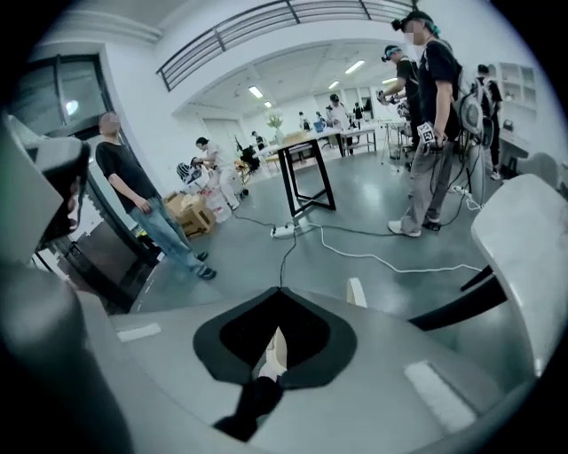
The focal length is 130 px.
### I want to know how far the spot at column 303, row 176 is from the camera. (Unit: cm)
231.1 centimetres.

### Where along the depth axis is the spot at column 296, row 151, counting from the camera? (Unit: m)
2.445 metres.

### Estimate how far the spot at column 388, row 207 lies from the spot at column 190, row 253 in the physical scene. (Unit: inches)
73.9 inches.

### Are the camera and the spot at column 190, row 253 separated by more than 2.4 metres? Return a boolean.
False

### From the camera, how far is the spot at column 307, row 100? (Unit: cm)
468.8 centimetres.

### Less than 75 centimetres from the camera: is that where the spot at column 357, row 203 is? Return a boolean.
False

